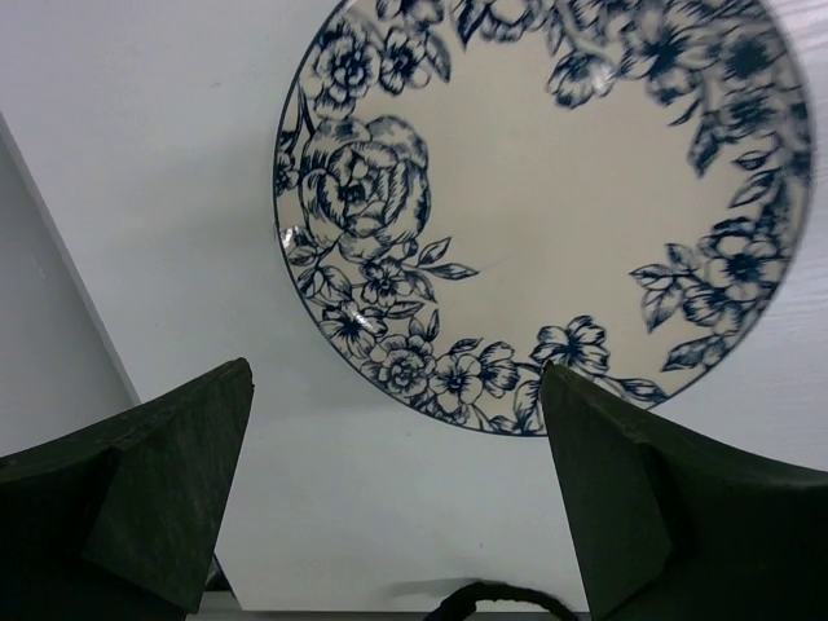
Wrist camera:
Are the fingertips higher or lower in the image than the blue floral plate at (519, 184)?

lower

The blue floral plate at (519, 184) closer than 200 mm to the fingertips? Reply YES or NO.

YES

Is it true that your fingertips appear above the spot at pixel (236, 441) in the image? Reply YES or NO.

YES

